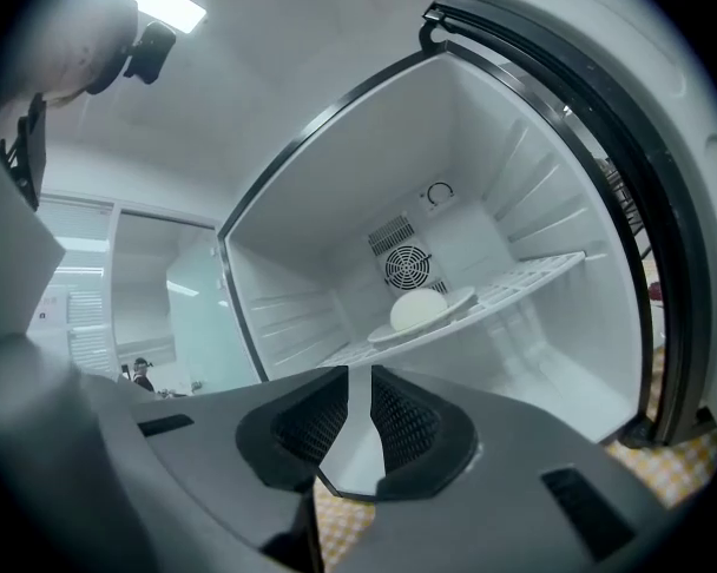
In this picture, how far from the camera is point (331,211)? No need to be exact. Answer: 29 centimetres.
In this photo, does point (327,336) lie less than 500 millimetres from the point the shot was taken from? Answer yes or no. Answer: Yes.
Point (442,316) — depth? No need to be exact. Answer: 18 centimetres.
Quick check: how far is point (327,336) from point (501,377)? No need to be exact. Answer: 32 centimetres.
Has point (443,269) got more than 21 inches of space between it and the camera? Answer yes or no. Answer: No.
